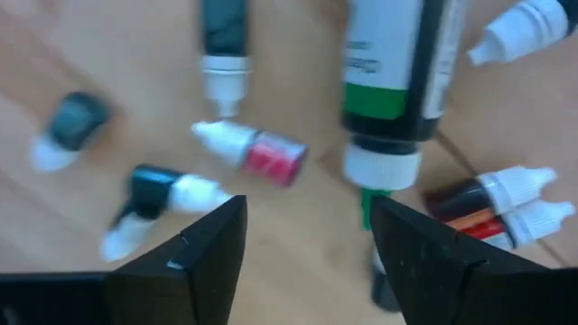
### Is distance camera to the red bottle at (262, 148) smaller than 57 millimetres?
No.

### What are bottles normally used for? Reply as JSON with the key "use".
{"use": "holding liquids"}

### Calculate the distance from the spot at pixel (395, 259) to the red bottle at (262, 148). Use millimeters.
64

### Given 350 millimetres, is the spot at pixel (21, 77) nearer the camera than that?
Yes.

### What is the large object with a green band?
A large bottle

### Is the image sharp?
No, the image is rather blurry overall.

